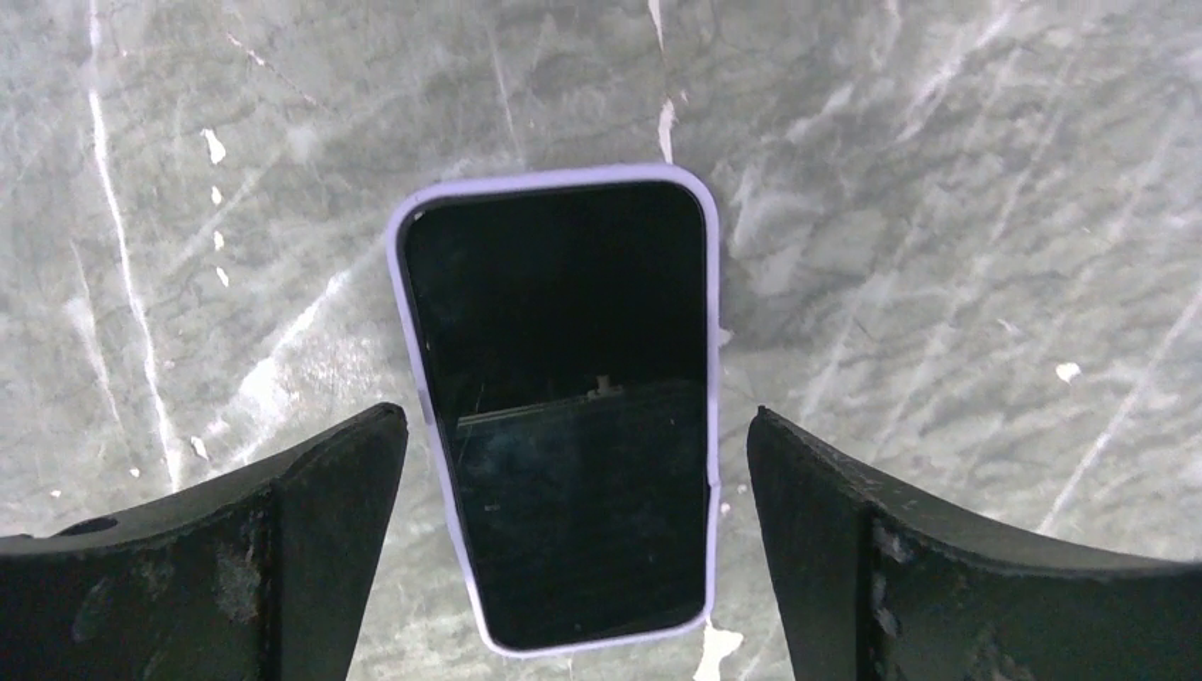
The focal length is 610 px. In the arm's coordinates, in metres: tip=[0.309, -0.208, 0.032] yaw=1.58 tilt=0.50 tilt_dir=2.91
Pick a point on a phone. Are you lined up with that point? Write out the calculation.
Phone: at (553, 263)
Going straight down, the gripper lands at: (569, 386)
Error right in the image: about -0.004 m
Error up in the image: about 0.034 m
Image right, in the arm's axes = (cos(yaw), sin(yaw)) = (cos(1.58), sin(1.58)) = (-0.009, 1.000)
Image up, in the arm's axes = (-sin(yaw), cos(yaw)) = (-1.000, -0.009)
Move = error right * image right + error up * image up = -0.004 * (-0.009, 1.000) + 0.034 * (-1.000, -0.009) = (-0.034, -0.004) m
Target = tip + move = (0.309, -0.208) + (-0.034, -0.004) = (0.275, -0.212) m
Length of the move = sqrt((-0.034)^2 + (-0.004)^2) = 0.034 m
Lined up (within 0.02 m)? 0.034 >= 0.02, so no
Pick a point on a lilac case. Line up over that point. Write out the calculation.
Lilac case: at (648, 170)
Going straight down, the gripper lands at: (569, 386)
Error right in the image: about 0.020 m
Error up in the image: about 0.056 m
Image right, in the arm's axes = (cos(yaw), sin(yaw)) = (cos(1.58), sin(1.58)) = (-0.009, 1.000)
Image up, in the arm's axes = (-sin(yaw), cos(yaw)) = (-1.000, -0.009)
Move = error right * image right + error up * image up = 0.020 * (-0.009, 1.000) + 0.056 * (-1.000, -0.009) = (-0.056, 0.019) m
Target = tip + move = (0.309, -0.208) + (-0.056, 0.019) = (0.253, -0.189) m
Length of the move = sqrt((-0.056)^2 + 0.019^2) = 0.059 m
Lined up before the move (within 0.02 m)? 0.059 >= 0.02, so no
